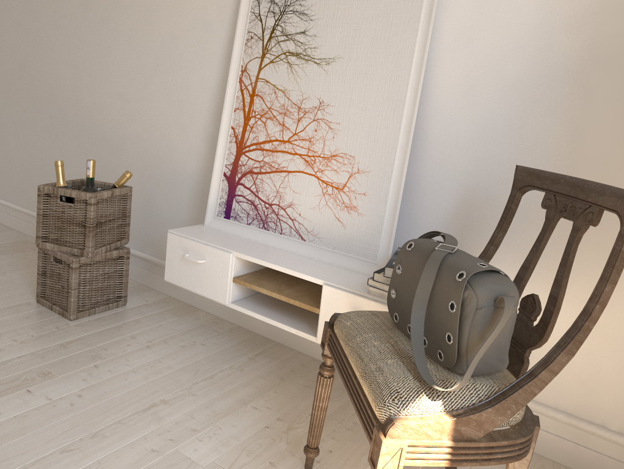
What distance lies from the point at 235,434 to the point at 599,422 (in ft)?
3.52

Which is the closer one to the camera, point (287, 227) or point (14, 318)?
point (287, 227)

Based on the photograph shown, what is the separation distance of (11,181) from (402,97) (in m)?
2.80

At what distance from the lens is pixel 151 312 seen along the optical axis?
8.06ft

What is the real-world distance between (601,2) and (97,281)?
2.13 meters

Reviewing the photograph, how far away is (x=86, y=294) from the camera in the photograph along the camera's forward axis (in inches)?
91.3

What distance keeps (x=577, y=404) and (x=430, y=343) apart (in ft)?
2.56

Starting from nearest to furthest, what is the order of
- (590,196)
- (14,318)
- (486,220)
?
(590,196) < (486,220) < (14,318)

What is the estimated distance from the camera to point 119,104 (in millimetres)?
2729

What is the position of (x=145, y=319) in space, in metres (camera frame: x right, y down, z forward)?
(-0.72, 0.36, 2.38)

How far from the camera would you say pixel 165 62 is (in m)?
2.50

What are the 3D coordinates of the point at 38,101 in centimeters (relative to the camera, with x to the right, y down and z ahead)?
(-163, -79, 316)

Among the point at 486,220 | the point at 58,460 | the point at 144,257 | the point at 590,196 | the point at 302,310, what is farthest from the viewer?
the point at 144,257

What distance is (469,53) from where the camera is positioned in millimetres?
1688

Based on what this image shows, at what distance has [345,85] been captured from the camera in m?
1.87

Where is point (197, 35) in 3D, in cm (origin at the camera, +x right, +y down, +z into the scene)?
(-52, -90, 235)

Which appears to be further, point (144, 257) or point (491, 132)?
point (144, 257)

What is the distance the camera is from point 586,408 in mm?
1658

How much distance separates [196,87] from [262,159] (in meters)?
0.60

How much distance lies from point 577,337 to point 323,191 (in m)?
1.05

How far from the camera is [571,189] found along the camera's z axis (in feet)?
4.09

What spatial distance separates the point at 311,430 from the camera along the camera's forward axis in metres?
1.53

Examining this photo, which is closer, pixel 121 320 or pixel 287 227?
pixel 287 227
